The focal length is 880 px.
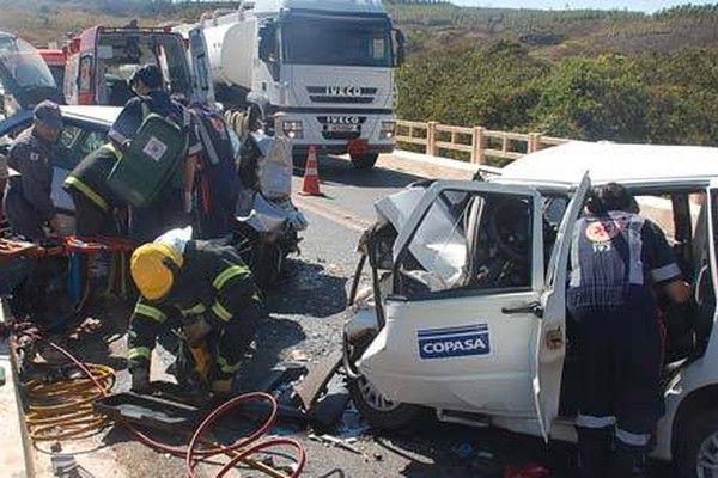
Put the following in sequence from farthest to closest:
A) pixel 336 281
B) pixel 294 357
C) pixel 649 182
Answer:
pixel 336 281
pixel 294 357
pixel 649 182

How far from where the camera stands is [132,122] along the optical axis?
6.83 meters

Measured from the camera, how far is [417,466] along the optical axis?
4586 millimetres

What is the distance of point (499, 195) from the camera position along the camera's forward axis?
430cm

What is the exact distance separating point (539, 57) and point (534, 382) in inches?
1868

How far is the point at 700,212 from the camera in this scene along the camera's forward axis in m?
4.31

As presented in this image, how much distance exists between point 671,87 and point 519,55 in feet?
48.9

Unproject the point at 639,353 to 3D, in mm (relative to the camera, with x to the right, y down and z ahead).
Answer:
(1219, 497, 3840)

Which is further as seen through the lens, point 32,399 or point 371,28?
point 371,28

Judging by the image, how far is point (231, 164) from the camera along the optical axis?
24.2ft

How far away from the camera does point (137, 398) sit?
5.01m

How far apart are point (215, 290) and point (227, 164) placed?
2.41 meters

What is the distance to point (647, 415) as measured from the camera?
3.85 m

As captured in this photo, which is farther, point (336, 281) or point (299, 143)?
point (299, 143)

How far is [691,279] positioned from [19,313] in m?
4.78

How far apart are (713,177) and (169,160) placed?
4.04 meters

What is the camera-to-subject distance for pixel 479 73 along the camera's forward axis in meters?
32.7

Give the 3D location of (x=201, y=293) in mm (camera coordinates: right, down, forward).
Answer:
(-906, 314, 5090)

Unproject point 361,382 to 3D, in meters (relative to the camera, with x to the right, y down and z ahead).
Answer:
(0.02, 0.82, 5.00)

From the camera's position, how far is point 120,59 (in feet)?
43.7

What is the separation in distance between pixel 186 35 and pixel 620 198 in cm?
1177

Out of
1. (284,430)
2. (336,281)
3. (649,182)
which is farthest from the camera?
(336,281)

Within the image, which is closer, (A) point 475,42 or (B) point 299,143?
(B) point 299,143
